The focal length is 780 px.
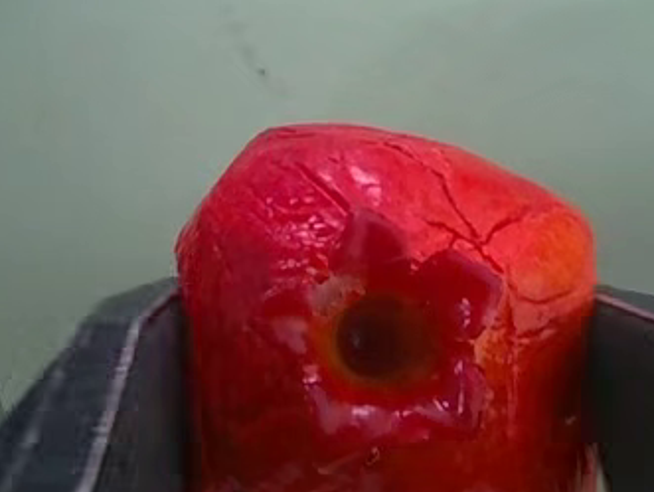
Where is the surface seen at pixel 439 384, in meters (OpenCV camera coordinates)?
(0.011, 0.014, 0.080)

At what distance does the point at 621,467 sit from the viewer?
3.41 inches

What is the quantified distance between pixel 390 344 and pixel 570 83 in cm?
9.1

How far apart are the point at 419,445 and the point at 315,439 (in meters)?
0.011

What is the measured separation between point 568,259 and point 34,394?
0.189ft

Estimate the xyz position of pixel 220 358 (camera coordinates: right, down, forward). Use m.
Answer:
(-0.012, 0.012, 0.085)

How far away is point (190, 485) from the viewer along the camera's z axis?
0.089 metres

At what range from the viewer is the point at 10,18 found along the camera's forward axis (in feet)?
0.551

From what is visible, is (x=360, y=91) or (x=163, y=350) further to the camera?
(x=360, y=91)

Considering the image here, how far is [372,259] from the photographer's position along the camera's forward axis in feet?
0.267

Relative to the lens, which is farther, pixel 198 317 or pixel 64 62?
pixel 64 62

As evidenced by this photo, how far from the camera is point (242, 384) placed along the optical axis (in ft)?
0.273

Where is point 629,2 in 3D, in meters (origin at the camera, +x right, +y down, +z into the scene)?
(0.060, -0.049, 0.154)

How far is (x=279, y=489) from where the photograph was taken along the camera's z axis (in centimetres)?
8.4

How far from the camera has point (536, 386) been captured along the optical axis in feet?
0.277

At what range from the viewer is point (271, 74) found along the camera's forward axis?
0.159 m

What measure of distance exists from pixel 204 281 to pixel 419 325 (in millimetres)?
25

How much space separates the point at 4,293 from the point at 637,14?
13.7 centimetres

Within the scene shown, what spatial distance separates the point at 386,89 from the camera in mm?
156

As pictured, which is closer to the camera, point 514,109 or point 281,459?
point 281,459

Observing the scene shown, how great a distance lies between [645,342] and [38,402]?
6.0 centimetres
